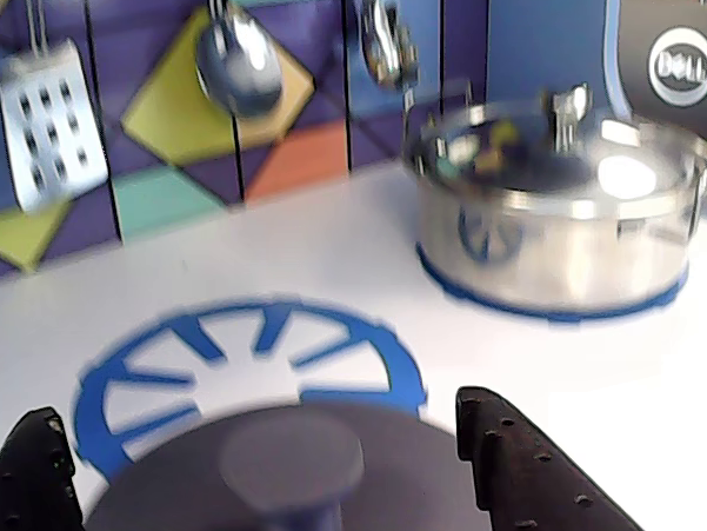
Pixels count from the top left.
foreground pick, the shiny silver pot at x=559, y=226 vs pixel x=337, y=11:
shiny silver pot at x=559, y=226
